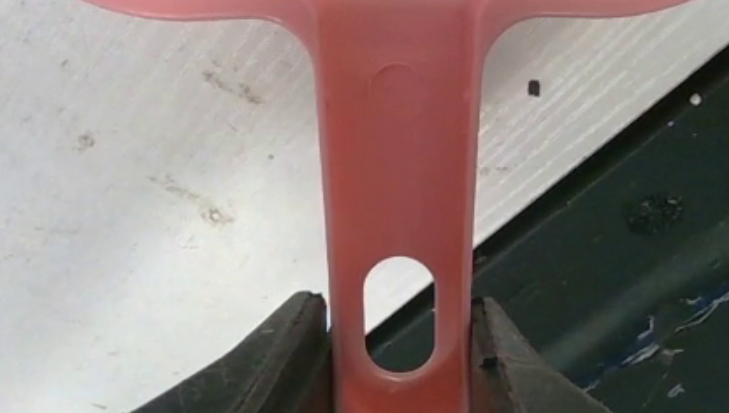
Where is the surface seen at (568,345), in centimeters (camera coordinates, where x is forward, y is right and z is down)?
(22.9, 6.3, 4.3)

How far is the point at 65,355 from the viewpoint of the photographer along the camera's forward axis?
23.1cm

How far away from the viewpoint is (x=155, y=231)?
20.4cm

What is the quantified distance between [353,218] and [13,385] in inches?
6.52

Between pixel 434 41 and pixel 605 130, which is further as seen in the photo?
pixel 605 130

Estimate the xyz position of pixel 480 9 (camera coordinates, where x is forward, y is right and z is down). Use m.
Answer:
(0.112, 0.017, -0.029)

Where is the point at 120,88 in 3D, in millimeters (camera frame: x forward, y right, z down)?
(179, -55, -27)

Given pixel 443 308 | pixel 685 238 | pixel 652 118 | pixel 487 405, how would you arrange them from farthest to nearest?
1. pixel 685 238
2. pixel 652 118
3. pixel 443 308
4. pixel 487 405

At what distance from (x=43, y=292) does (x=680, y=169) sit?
17.6 cm

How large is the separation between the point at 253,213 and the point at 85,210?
0.04 metres

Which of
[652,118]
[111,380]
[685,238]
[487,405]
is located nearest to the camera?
[487,405]

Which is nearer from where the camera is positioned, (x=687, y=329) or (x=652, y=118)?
(x=652, y=118)

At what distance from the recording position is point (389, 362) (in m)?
0.23

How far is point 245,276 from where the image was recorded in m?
0.21

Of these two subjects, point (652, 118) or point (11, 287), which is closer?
point (652, 118)

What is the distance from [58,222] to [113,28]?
0.190 feet

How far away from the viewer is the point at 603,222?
0.666 feet

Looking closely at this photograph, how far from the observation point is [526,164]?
0.19 metres

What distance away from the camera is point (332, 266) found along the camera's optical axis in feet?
0.41

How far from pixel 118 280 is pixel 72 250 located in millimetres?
15

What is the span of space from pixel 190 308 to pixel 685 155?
0.14 metres

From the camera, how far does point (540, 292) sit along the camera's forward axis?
0.22 metres

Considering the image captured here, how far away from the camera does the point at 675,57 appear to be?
175mm
